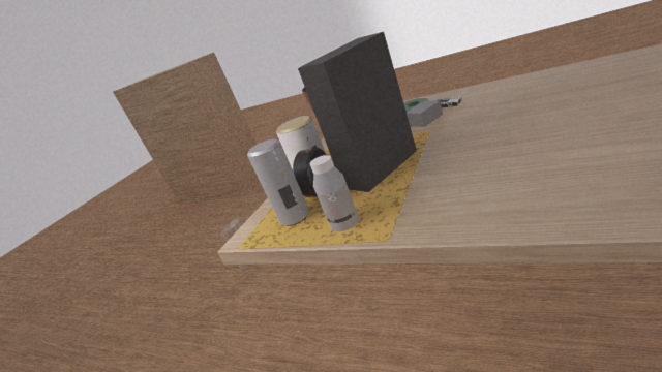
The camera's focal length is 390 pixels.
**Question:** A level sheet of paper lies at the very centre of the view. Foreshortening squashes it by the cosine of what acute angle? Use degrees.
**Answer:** 66

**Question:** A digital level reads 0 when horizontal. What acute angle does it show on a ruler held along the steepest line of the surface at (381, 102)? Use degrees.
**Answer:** 90

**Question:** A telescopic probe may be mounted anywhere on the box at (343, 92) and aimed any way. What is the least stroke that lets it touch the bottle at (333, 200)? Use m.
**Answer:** 0.059

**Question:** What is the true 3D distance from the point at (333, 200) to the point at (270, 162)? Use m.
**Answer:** 0.114

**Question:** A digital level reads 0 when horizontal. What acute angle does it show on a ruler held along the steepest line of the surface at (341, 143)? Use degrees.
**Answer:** 90

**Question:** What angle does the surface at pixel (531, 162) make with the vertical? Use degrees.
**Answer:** 90

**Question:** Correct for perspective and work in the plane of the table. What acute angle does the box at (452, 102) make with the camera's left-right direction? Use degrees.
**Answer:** 34

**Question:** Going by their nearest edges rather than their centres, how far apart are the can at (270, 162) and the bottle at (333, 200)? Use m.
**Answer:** 0.055

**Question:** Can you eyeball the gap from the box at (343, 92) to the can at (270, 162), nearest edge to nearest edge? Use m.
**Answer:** 0.072

